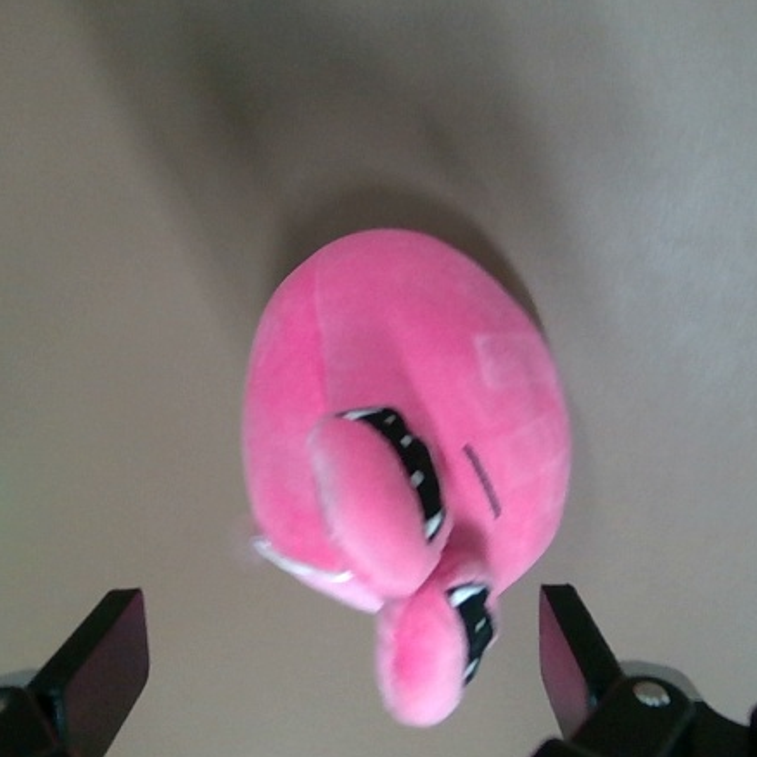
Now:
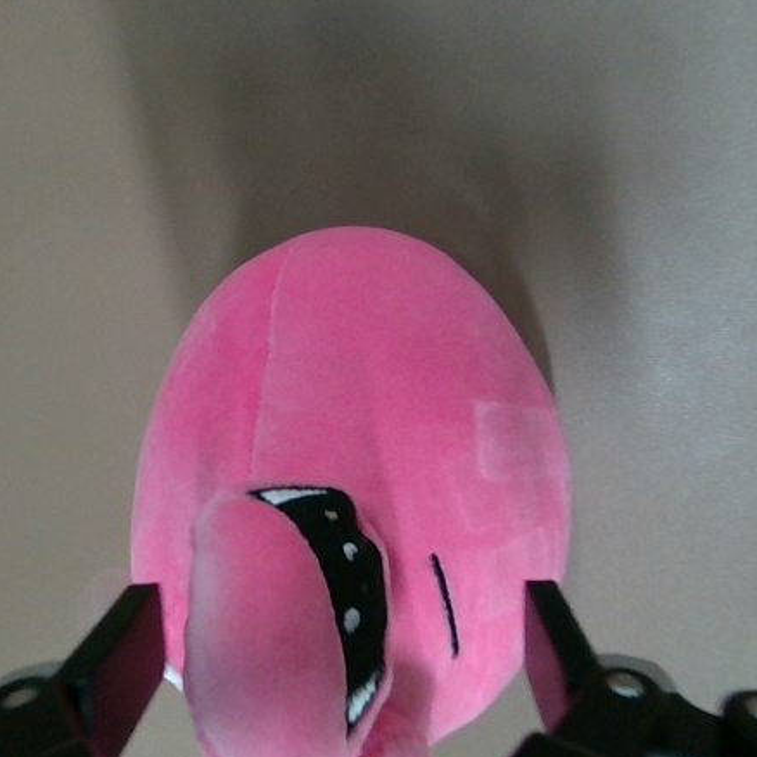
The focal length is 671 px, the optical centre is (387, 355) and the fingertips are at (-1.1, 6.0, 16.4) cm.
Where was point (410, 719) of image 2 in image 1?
[473, 554]
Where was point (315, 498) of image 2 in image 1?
[377, 414]
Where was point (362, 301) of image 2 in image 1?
[378, 284]
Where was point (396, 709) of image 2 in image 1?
[463, 549]
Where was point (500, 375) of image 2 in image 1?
[488, 315]
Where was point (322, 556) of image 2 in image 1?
[389, 442]
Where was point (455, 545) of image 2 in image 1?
[479, 436]
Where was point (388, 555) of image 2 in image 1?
[432, 448]
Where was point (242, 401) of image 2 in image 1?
[312, 371]
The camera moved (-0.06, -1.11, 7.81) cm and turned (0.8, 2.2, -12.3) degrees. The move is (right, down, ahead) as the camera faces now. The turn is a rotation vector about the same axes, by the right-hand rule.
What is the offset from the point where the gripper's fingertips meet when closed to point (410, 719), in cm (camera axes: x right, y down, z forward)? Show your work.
Match in image 1: (473, 554)
Lens distortion: small
Without the rotation = (473, 554) rotated by (-0.8, -2.2, 12.3) degrees = (402, 575)
Shift in y = 575 - 719 = -144 px
Pixels from centre = 575 - 355 = 220 px
Depth = (focal length * move down - pixels from centre * move ahead) / shift = (671 * (-1.11) - 220 * 7.81) / (-144) = (-744.81 - 1718.2) / (-144) = -2463.01 / (-144) = 17.1 cm
Right of the camera = (x - centre x) * depth / focal length = (410 - 387) * 17.1 / 671 = 0.6 cm
Down from the camera = (y - centre y) * depth / focal length = (719 - 355) * 17.1 / 671 = 9.3 cm
Offset = (right, down, depth) - fingertips = (0.6, 9.3, 17.1) - (-1.1, 6.0, 16.4) = (1.7, 3.3, 0.7) cm
Between the fingers? no
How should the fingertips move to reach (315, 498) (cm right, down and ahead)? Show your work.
Match in image 1: (377, 414)
Lens distortion: small
Without the rotation = (377, 414) rotated by (-0.8, -2.2, 12.3) degrees = (338, 417)
Shift in y = 417 - 498 = -81 px
Pixels from centre = 417 - 355 = 62 px
Depth = (focal length * move down - pixels from centre * move ahead) / shift = (671 * (-1.11) - 62 * 7.81) / (-81) = (-744.81 - 484.22) / (-81) = -1229.03 / (-81) = 15.2 cm
Right of the camera = (x - centre x) * depth / focal length = (315 - 387) * 15.2 / 671 = -1.6 cm
Down from the camera = (y - centre y) * depth / focal length = (498 - 355) * 15.2 / 671 = 3.2 cm
Offset = (right, down, depth) - fingertips = (-1.6, 3.2, 15.2) - (-1.1, 6.0, 16.4) = (-0.5, -2.8, -1.2) cm
Between the fingers? no
